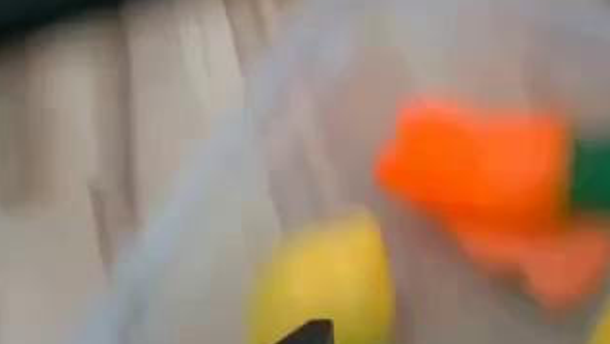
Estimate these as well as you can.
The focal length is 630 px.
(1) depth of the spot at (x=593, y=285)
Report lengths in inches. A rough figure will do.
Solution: 7 inches
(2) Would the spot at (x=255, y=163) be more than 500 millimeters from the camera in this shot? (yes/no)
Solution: no
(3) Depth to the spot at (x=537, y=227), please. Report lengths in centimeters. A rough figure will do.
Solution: 19 centimeters
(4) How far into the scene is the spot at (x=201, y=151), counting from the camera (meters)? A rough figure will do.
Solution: 0.28 meters
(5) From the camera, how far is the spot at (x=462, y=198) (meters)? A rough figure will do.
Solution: 0.20 meters
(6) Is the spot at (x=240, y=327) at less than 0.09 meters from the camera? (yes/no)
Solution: no
